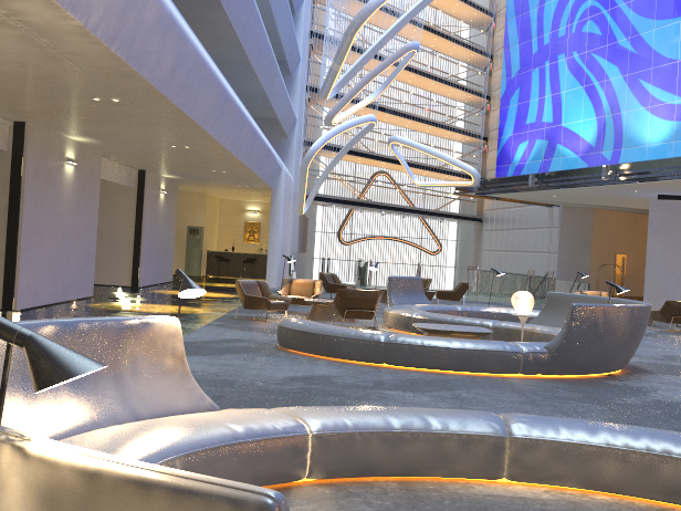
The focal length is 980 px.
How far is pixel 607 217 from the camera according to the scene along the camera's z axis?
48.8m

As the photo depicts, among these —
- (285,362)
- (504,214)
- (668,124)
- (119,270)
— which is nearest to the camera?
(285,362)

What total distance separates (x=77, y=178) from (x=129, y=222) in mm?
7414

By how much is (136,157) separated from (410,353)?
13685 millimetres

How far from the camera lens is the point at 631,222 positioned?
50.7 metres

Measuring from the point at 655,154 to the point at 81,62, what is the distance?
2485 cm

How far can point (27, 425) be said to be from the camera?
4961 mm

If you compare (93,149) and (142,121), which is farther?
(93,149)

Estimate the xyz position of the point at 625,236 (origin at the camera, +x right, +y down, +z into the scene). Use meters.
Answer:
(14.39, -0.99, 50.22)

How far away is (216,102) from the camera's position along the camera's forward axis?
17013mm

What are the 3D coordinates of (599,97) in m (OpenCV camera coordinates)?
(9.31, -5.67, 35.56)

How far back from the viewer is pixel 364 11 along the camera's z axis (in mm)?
25236

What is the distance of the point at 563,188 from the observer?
36203mm

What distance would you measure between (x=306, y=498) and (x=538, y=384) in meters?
6.72

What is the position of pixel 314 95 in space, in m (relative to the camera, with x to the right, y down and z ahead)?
(-1.27, -7.77, 47.51)

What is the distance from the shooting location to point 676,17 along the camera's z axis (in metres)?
31.5

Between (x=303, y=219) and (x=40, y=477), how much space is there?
161 ft

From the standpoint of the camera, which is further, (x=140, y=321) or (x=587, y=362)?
(x=587, y=362)

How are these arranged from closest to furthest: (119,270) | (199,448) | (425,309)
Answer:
(199,448) → (425,309) → (119,270)

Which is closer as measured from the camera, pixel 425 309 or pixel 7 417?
pixel 7 417

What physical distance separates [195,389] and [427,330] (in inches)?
343

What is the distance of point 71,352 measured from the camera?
226 centimetres

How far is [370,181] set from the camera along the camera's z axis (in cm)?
5118
